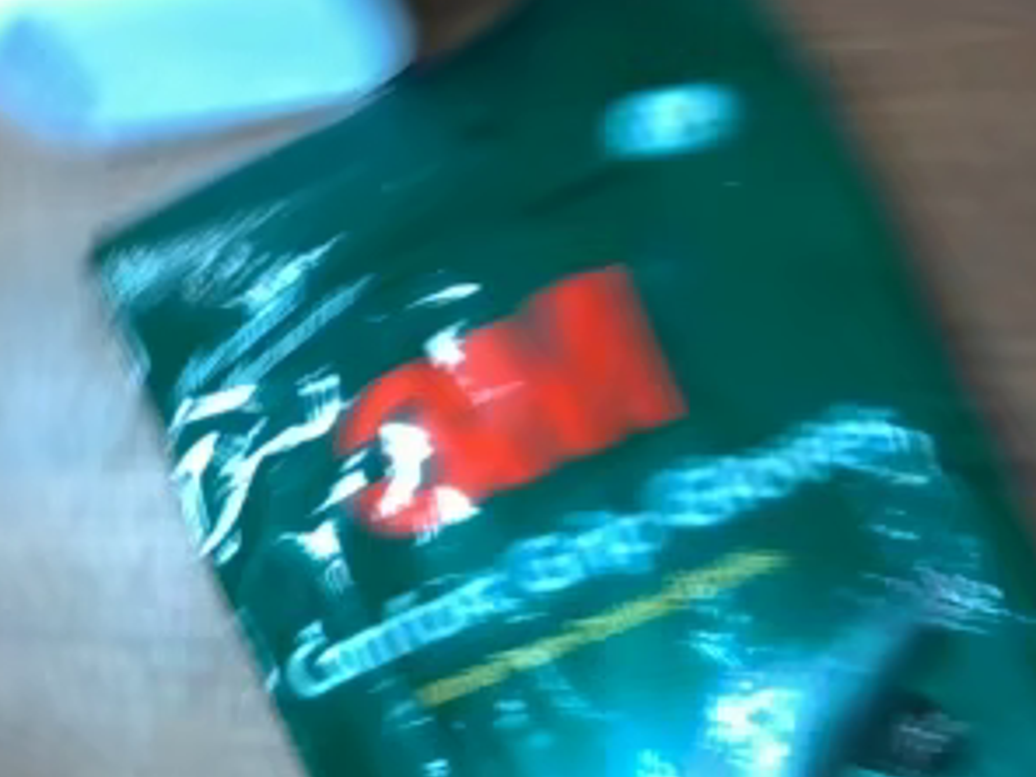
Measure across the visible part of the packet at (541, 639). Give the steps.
Actual span: about 13.0 cm
Edge pixels: (304, 758), (978, 423)
Apparent span = sqrt((978 - 304)^2 + (758 - 423)^2) = 753 px
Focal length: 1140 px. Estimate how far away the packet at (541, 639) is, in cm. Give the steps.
Depth = focal length * actual span / apparent span = 1140 * 13.0 / 753 = 19.7 cm
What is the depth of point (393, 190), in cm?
21.9
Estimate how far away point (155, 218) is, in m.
0.239
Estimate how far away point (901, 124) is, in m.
0.198
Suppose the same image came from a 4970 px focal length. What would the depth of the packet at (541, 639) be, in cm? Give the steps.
Depth = focal length * actual span / apparent span = 4970 * 13.0 / 753 = 85.8 cm
